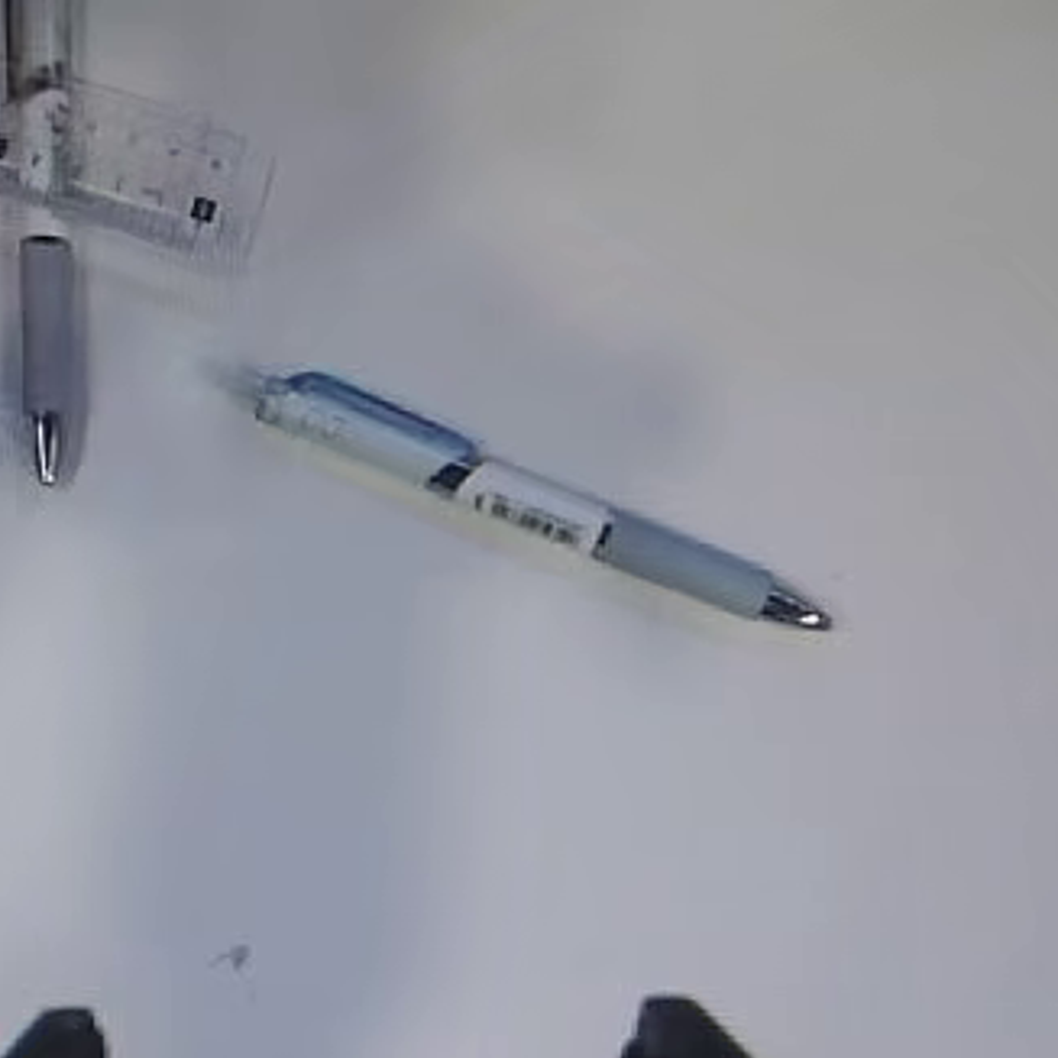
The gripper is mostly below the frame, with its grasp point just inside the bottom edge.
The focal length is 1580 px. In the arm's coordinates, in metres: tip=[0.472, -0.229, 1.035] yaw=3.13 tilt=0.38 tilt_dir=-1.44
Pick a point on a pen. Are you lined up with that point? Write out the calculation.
Pen: at (312, 406)
Where the gripper would land: (390, 767)
Error right in the image: about -0.017 m
Error up in the image: about 0.082 m
Image right, in the arm's axes = (cos(yaw), sin(yaw)) = (cos(3.13), sin(3.13)) = (-1.000, 0.012)
Image up, in the arm's axes = (-sin(yaw), cos(yaw)) = (-0.012, -1.000)
Move = error right * image right + error up * image up = -0.017 * (-1.000, 0.012) + 0.082 * (-0.012, -1.000) = (0.016, -0.082) m
Target = tip + move = (0.472, -0.229) + (0.016, -0.082) = (0.488, -0.311) m
Distance to move = sqrt(0.016^2 + (-0.082)^2) = 0.084 m
Lined up (within 0.02 m)? 0.084 >= 0.02, so no
